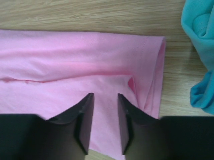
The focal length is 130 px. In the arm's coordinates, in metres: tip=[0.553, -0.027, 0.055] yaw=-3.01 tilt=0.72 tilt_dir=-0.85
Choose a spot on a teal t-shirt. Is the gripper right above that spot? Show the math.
Teal t-shirt: pixel (200, 50)
Where the gripper would land: (116, 86)
Offset right in the picture ~ 0.084 m
Offset up in the picture ~ 0.052 m
Picture right, in the arm's axes = (cos(yaw), sin(yaw)) = (cos(-3.01), sin(-3.01)) = (-0.991, -0.131)
Picture up, in the arm's axes = (-sin(yaw), cos(yaw)) = (0.131, -0.991)
Move = offset right * picture right + offset up * picture up = 0.084 * (-0.991, -0.131) + 0.052 * (0.131, -0.991) = (-0.076, -0.063) m
Goal = tip + move = (0.553, -0.027) + (-0.076, -0.063) = (0.477, -0.090) m
Length of the move = sqrt((-0.076)**2 + (-0.063)**2) = 0.099 m
Lined up (within 0.02 m)? 0.099 >= 0.02, so no
